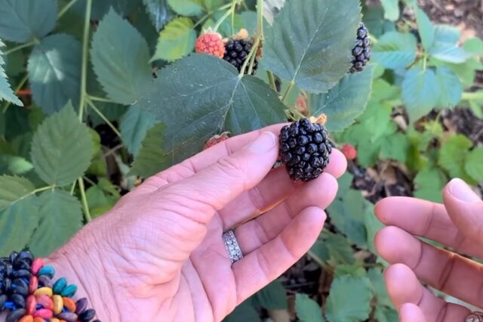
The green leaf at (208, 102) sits 0.363 m from the camera.
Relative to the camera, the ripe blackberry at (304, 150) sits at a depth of 0.350 m.
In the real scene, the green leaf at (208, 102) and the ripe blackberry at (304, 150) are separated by 0.049 m, point to point.
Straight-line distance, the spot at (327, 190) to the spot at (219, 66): 0.077 m.
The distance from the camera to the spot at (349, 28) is 0.355 m.
